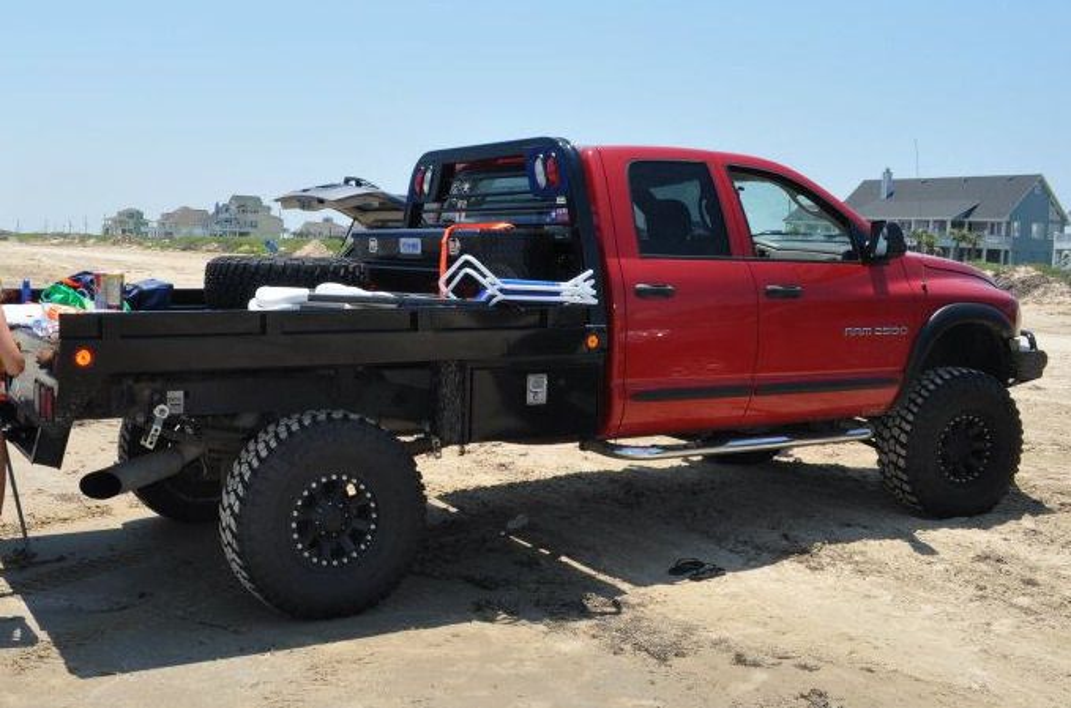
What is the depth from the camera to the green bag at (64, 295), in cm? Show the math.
Edge pixels: (41, 294), (93, 303)
True span across the view: about 25.0 cm
Span in the image = sqrt((93 - 41)^2 + (303 - 294)^2) = 53 px
Focal length: about 1170 px
Distance = focal length * true span / span in the image = 1170 * 25.0 / 53 = 551.9 cm
